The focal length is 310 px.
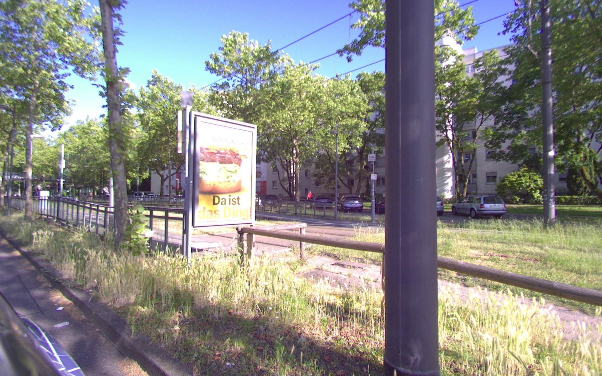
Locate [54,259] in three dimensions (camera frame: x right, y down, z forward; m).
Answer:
(-5.01, 1.46, 6.49)

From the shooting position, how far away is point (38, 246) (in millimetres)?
7336

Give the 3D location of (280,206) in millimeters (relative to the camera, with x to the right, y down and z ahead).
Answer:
(-998, 1218, 19487)

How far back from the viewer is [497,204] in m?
18.9

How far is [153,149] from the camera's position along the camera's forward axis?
121ft

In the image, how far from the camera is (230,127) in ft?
19.3

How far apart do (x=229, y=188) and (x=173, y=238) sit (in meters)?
4.89

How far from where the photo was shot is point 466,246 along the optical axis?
738 centimetres

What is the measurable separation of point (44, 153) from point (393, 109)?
79.1 meters

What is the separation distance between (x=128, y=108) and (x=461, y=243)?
8.56 m

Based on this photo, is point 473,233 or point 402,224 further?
point 402,224

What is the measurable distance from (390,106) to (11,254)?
31.9 feet

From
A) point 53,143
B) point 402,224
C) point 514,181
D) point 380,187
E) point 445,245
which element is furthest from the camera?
point 53,143

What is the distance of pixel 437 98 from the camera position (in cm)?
192

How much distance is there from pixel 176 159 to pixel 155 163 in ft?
38.2

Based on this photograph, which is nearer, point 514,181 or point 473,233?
point 473,233

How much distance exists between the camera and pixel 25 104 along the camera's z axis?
54.7 feet

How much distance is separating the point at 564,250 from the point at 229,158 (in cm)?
689

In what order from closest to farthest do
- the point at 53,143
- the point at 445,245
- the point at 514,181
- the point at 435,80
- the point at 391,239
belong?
the point at 435,80 < the point at 445,245 < the point at 391,239 < the point at 514,181 < the point at 53,143

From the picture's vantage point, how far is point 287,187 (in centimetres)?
5139

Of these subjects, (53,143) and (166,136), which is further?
(53,143)

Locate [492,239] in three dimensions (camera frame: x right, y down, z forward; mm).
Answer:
(5859, 1514, 9324)

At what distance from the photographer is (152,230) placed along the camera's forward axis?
6063 millimetres
